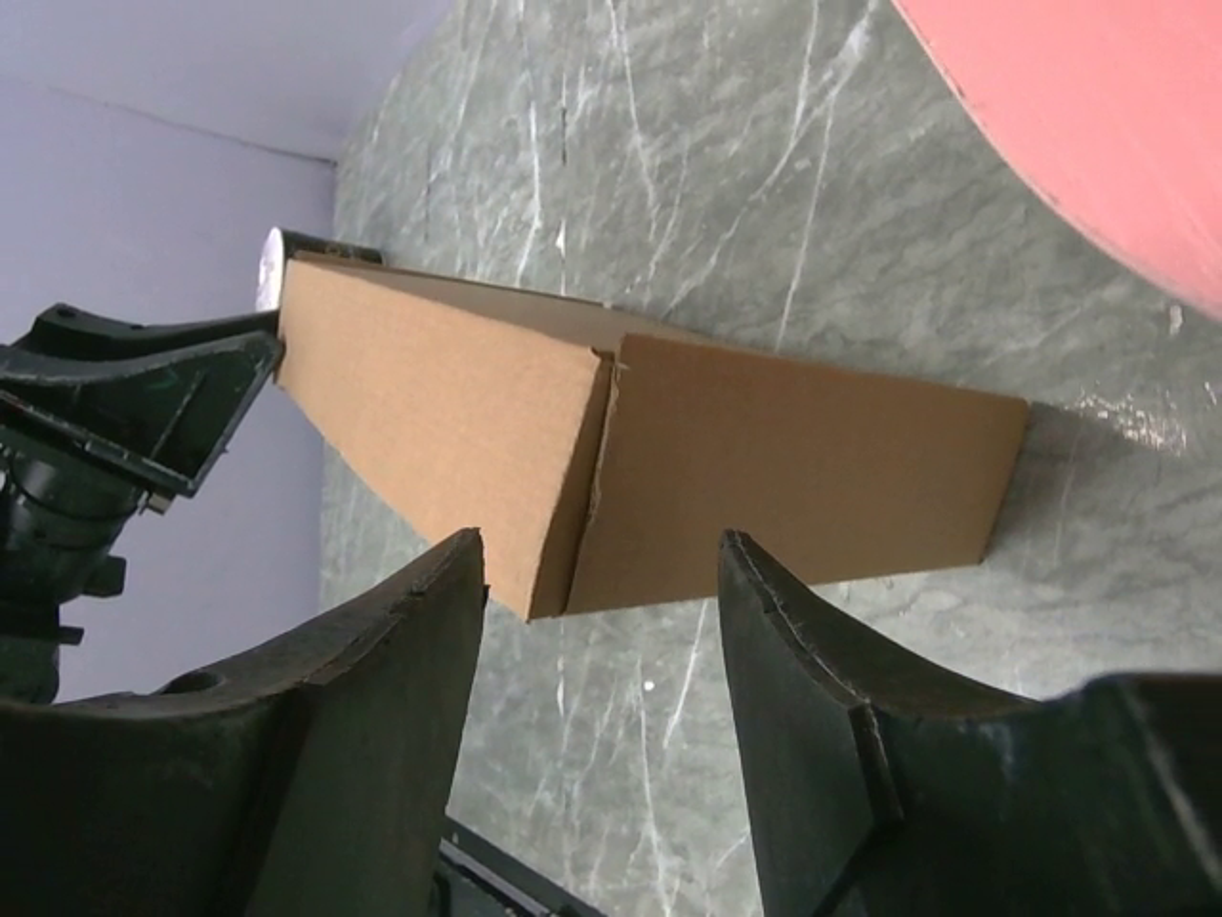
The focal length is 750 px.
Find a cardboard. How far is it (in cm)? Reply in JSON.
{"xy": [600, 438], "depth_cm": 15.5}
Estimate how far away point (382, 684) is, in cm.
8.8
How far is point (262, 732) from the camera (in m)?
0.06
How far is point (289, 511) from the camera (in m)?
0.88
